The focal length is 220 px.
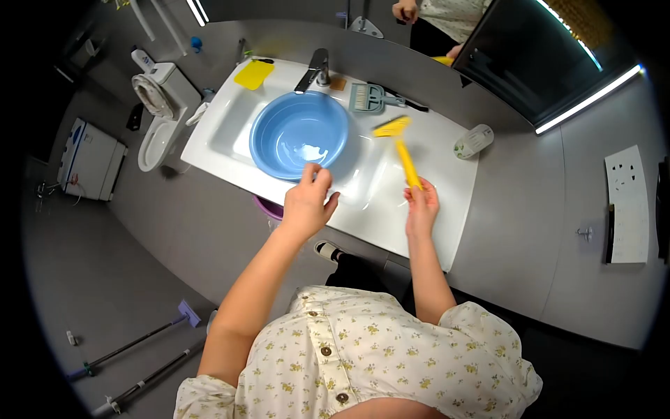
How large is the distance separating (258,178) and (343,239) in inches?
31.19

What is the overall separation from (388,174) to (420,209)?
0.905ft

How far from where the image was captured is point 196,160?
59.4 centimetres

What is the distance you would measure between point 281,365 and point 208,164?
659 millimetres

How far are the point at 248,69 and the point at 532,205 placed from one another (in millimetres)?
1073

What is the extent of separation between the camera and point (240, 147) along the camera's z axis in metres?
0.760

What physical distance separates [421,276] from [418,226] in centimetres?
10.3

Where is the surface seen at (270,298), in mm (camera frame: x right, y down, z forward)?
(-127, 146, 322)

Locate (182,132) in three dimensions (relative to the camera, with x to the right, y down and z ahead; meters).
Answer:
(-1.229, -0.592, 1.188)

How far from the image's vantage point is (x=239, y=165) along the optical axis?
62.6 centimetres

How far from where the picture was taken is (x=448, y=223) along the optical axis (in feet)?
2.043

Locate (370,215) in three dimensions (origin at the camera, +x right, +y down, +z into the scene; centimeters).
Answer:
(7.6, 1.3, 65.5)

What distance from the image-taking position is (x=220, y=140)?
2.259 feet

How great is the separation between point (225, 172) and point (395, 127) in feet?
1.722

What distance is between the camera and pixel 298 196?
1.143 feet

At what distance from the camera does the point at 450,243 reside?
60.8 cm

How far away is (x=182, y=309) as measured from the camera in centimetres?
92.5

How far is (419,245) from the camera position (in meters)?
0.419
